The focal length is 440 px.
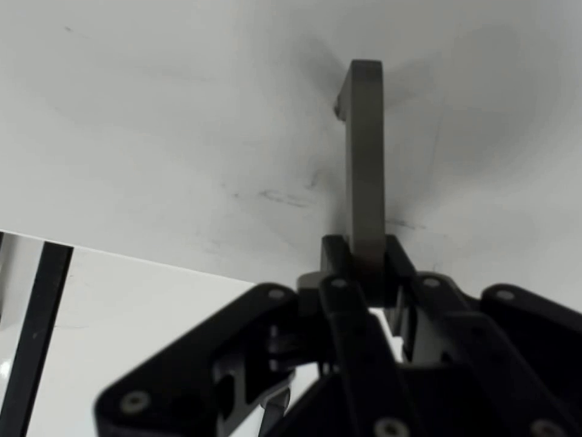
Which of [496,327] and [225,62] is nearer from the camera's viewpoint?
[496,327]

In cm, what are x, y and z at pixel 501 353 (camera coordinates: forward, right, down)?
(9.2, 4.3, 2.8)

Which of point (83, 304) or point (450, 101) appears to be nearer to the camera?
point (450, 101)

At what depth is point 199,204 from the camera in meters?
0.193

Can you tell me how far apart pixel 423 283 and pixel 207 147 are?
112 mm

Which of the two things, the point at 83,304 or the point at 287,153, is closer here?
the point at 287,153

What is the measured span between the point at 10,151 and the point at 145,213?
63 millimetres

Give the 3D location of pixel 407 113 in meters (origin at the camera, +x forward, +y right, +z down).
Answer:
(0.202, 0.052, -0.047)

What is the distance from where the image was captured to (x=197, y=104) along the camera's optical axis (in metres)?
0.195

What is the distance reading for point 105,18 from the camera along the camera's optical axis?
19.4 cm

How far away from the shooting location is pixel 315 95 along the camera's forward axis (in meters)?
0.199

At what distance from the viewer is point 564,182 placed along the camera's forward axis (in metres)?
0.210

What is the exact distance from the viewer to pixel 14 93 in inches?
7.47

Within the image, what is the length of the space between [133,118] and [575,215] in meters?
0.207

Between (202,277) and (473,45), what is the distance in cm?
22.4

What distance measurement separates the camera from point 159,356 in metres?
0.095

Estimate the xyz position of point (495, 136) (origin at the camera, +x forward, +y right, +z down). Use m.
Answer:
(0.206, 0.093, -0.038)

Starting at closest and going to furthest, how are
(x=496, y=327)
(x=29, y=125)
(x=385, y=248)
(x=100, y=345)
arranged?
(x=496, y=327) < (x=385, y=248) < (x=29, y=125) < (x=100, y=345)

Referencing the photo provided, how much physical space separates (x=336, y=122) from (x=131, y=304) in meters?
0.207

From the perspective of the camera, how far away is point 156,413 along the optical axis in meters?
0.080

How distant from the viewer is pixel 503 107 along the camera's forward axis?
0.207 meters

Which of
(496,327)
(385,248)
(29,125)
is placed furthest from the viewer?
(29,125)

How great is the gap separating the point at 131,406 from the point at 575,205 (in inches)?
8.30
